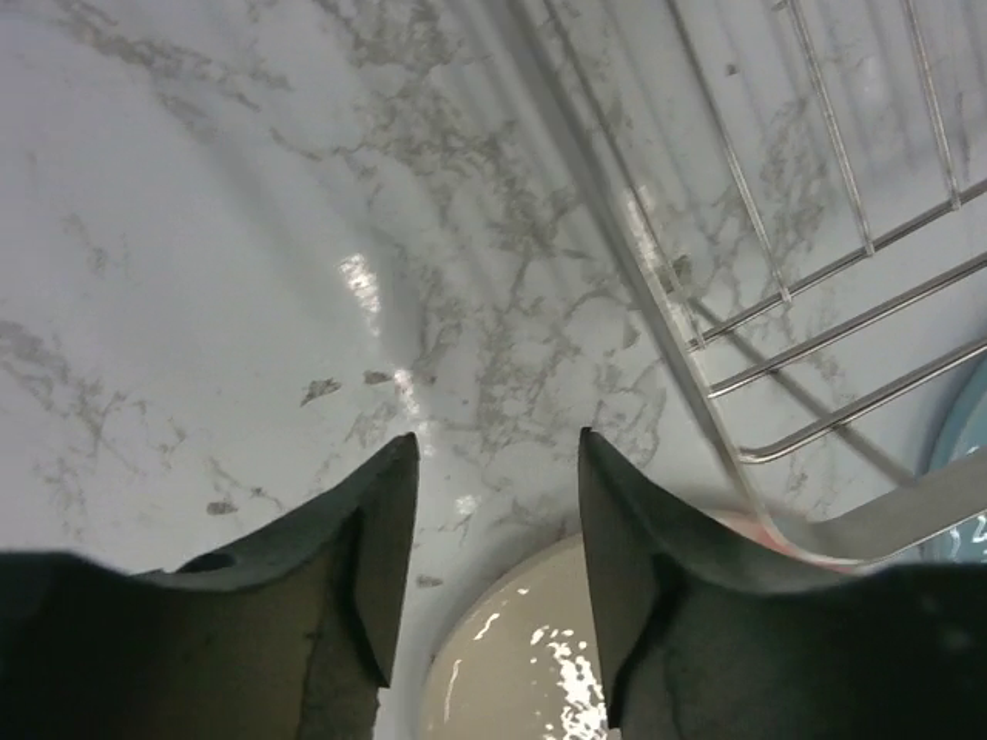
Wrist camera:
the blue plate at pixel (964, 430) left-right offset	Right by 18 centimeters.
end effector to the blue plate at pixel (964, 430) axial	5 centimeters.
